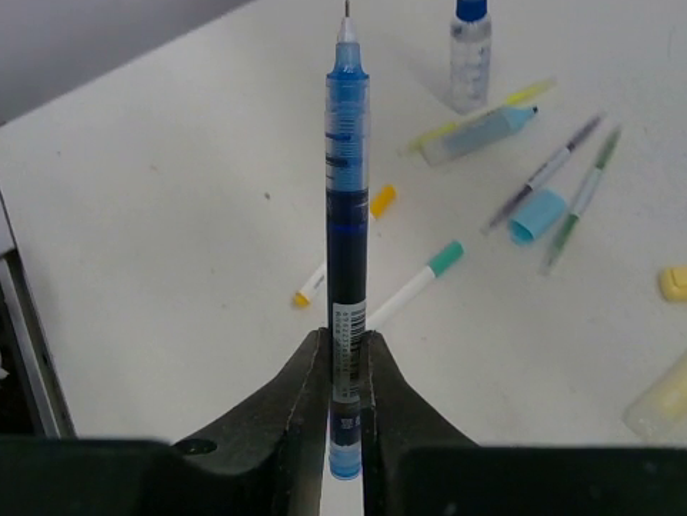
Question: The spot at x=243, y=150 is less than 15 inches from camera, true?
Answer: nope

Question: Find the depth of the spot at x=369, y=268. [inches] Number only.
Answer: 16.8

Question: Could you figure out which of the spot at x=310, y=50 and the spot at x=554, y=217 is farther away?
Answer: spot at x=310, y=50

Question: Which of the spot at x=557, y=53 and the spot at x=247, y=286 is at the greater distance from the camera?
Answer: spot at x=557, y=53

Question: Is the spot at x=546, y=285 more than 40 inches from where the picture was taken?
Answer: nope

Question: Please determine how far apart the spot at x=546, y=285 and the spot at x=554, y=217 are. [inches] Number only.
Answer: 2.0

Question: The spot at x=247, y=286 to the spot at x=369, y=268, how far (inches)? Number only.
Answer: 3.8

